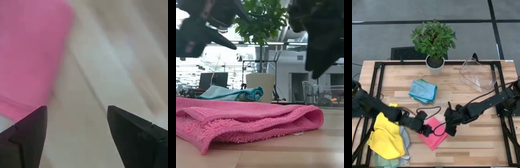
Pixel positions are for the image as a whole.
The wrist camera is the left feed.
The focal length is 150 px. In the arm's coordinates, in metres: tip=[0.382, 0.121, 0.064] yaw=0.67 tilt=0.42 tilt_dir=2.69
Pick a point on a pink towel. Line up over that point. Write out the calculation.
Pink towel: pixel (2, 55)
Where the gripper would land: (83, 101)
Gap right in the picture ≈ -0.109 m
Gap up in the picture ≈ 0.059 m
Picture right, in the arm's axes = (cos(yaw), sin(yaw)) = (cos(0.67), sin(0.67)) = (0.784, 0.621)
Picture up, in the arm's axes = (-sin(yaw), cos(yaw)) = (-0.621, 0.784)
Move = gap right × picture right + gap up × picture up = -0.109 × (0.784, 0.621) + 0.059 × (-0.621, 0.784) = (-0.122, -0.021) m
Goal = tip + move = (0.382, 0.121) + (-0.122, -0.021) = (0.260, 0.100) m
Length of the move = √((-0.122)² + (-0.021)²) = 0.124 m
Lined up before moving (within 0.02 m)? 0.124 ≥ 0.02, so no
